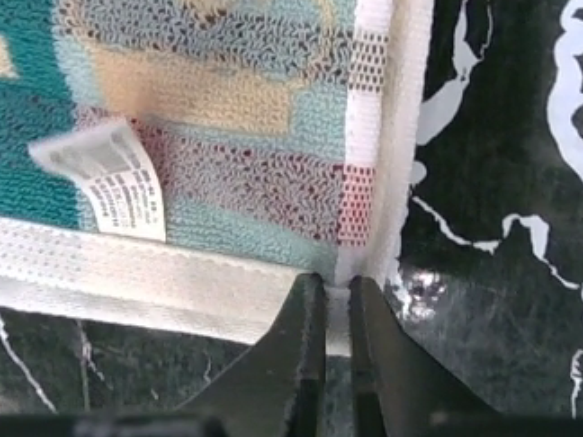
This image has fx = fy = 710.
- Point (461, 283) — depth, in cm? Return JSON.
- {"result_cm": 16}
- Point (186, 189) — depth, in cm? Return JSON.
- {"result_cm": 16}
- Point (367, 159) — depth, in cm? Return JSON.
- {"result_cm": 15}
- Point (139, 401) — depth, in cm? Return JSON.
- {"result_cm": 19}
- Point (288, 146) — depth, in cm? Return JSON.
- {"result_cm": 15}
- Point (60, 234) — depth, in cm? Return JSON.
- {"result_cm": 17}
